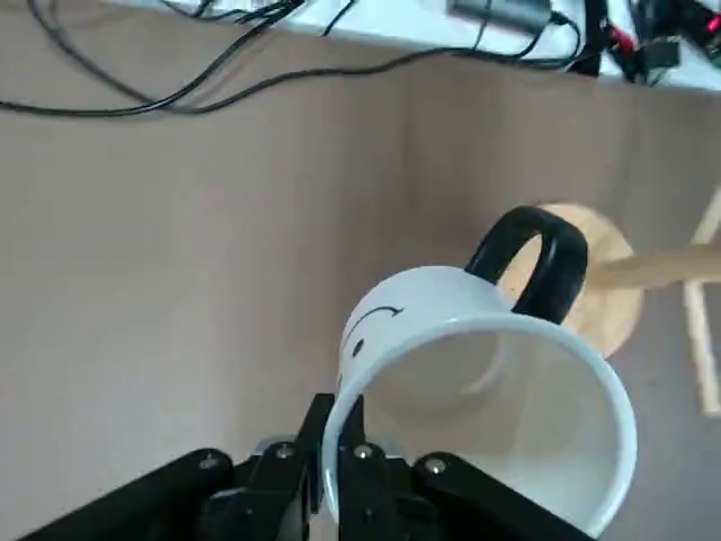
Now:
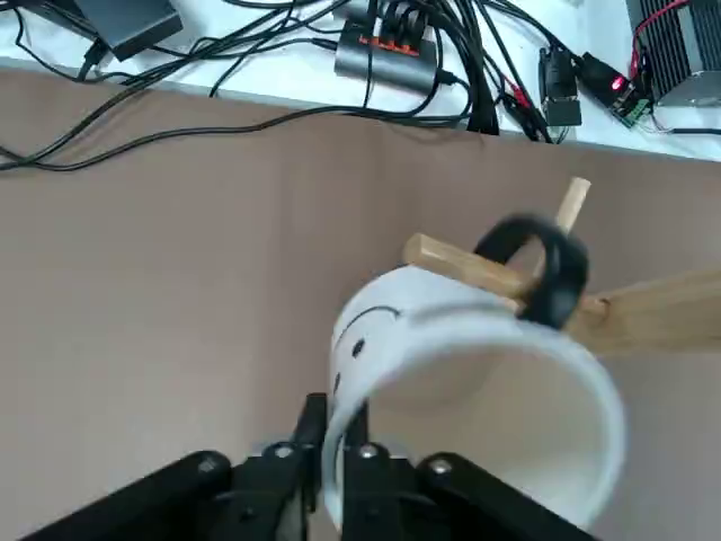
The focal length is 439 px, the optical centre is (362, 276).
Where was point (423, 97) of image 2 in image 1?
[531, 38]
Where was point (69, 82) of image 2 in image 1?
[190, 22]
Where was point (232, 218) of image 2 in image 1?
[362, 160]
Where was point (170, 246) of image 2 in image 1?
[307, 188]
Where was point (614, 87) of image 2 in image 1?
[710, 28]
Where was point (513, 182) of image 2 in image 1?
[615, 124]
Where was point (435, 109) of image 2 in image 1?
[541, 51]
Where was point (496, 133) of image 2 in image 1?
[595, 76]
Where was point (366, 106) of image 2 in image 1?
[476, 47]
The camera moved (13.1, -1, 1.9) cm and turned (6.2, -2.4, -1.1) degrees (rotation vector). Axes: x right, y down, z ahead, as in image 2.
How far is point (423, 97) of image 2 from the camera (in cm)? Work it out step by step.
In image 1: (531, 38)
Lens distortion: small
Without the rotation = (531, 38) rotated by (-6.2, 2.4, 1.1) degrees = (547, 96)
Parallax in x = 547 - 423 = 124 px
Pixels from centre = 547 - 362 = 185 px
Depth = (focal length * move right - pixels from centre * move ahead) / parallax = (439 * 13.1 - 185 * 1.9) / 124 = (5750.9 - 351.5) / 124 = 5399.4 / 124 = 43.5 cm
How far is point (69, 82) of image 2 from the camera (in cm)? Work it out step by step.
In image 1: (190, 22)
Lens distortion: small
Without the rotation = (190, 22) rotated by (-6.2, 2.4, 1.1) degrees = (224, 82)
Parallax in x = 224 - 69 = 155 px
Pixels from centre = 224 - 362 = -138 px
Depth = (focal length * move right - pixels from centre * move ahead) / parallax = (439 * 13.1 - (-138) * 1.9) / 155 = (5750.9 - (-262.2)) / 155 = 6013.1 / 155 = 38.8 cm
